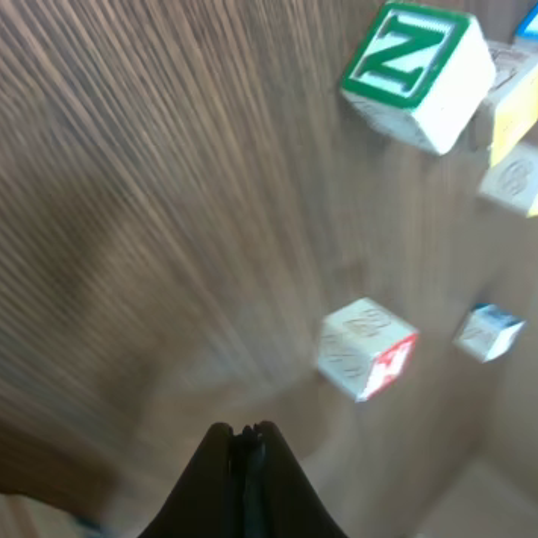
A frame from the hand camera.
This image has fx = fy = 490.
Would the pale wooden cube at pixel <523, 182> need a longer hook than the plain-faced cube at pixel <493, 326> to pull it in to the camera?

no

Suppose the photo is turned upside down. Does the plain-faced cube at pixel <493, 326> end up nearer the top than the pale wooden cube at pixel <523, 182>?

yes

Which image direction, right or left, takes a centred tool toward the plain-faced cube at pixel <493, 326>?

right

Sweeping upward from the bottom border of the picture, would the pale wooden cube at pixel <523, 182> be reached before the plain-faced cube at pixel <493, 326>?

no

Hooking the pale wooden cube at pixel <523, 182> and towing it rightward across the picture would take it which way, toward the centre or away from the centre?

away from the centre

